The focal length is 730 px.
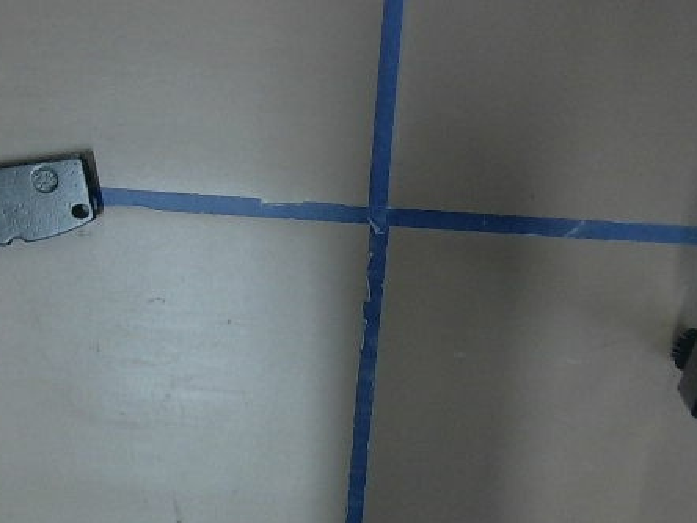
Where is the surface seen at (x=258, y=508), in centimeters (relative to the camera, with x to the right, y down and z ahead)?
(-5.4, 14.7, 42.5)

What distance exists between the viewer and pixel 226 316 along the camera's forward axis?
400 mm

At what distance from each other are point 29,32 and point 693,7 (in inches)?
13.08

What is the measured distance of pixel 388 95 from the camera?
378mm

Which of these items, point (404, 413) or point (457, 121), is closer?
point (457, 121)

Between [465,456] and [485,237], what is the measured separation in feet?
0.419

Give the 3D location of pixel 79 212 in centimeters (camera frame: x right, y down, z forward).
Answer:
(-14.4, -2.6, 38.3)

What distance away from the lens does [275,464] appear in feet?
1.376

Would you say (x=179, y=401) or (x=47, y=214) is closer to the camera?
(x=47, y=214)

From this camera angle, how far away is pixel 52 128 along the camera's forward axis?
37.8 centimetres

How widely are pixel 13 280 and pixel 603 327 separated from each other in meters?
0.326

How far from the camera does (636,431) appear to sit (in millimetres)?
419

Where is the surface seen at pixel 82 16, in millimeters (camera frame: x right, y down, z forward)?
(-135, -124, 367)

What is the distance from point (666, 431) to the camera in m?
0.419

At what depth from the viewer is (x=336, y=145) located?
383 millimetres

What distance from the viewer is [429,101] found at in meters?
0.379

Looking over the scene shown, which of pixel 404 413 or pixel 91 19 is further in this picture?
pixel 404 413

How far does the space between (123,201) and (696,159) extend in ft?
0.985

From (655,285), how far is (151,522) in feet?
1.044

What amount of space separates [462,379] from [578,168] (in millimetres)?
129

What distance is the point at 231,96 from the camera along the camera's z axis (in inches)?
14.83
